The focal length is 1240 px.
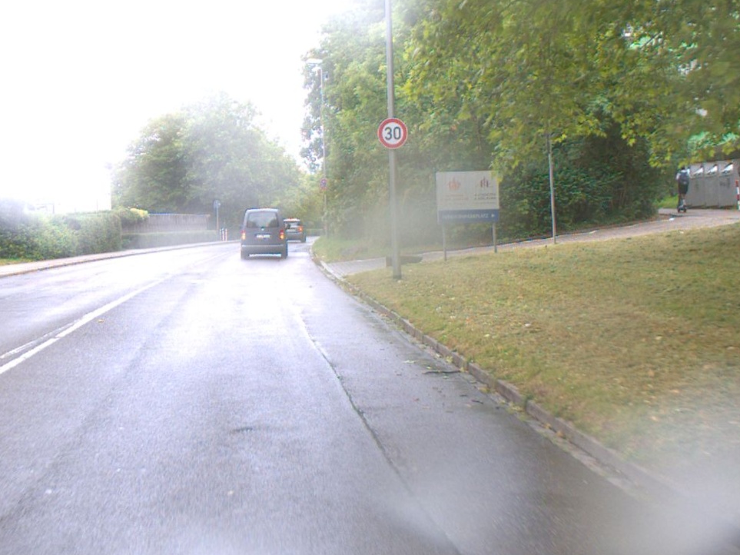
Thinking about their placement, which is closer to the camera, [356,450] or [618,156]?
[356,450]

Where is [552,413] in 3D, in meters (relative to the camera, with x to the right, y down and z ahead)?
(1.41, 1.01, 9.91)

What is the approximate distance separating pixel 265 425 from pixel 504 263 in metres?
16.9

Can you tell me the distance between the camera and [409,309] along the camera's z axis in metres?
18.5

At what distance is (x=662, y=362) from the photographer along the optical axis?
1086cm

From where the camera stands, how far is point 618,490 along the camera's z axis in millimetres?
7321

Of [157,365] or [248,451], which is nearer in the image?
[248,451]

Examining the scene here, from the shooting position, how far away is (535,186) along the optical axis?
3927 cm

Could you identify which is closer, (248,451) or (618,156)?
(248,451)

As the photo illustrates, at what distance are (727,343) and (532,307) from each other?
530 centimetres

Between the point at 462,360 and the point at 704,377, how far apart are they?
414cm

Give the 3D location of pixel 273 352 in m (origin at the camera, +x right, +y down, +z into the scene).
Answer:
(-1.12, 0.82, 14.32)

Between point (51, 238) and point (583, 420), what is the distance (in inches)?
1868

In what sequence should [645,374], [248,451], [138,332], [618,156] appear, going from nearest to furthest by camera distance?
1. [248,451]
2. [645,374]
3. [138,332]
4. [618,156]

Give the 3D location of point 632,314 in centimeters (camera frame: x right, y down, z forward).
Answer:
(297, 40, 1453)

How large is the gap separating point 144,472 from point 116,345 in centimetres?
815

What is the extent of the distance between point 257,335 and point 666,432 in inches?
359

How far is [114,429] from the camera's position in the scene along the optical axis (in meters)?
9.08

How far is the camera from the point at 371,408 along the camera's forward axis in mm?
10390

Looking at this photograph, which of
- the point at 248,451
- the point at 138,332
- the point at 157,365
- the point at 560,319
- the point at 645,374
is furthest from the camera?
the point at 138,332

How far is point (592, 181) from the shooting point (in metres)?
39.6

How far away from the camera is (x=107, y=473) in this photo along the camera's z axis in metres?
7.51

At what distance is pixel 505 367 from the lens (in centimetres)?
1204
